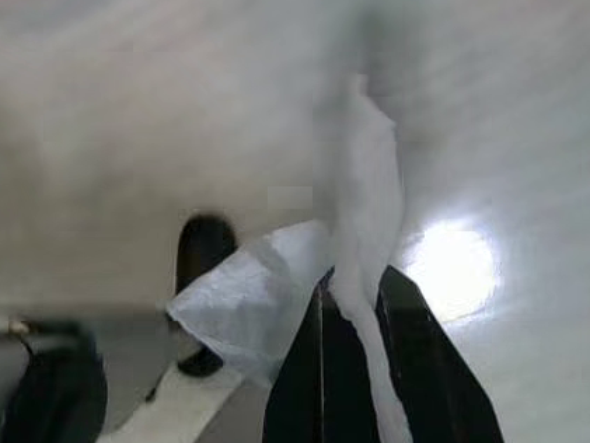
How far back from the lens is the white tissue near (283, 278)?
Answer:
12.0 cm
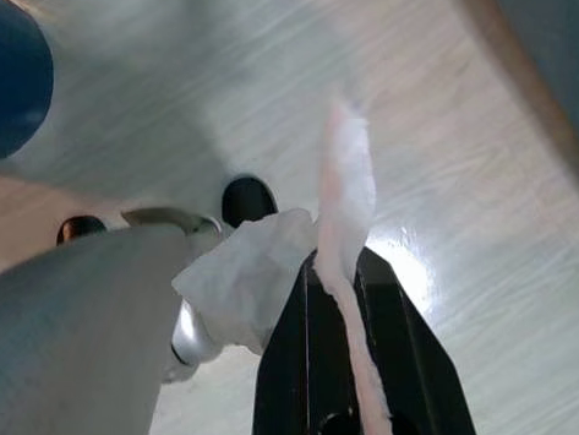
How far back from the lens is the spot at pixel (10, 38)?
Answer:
52.6 cm
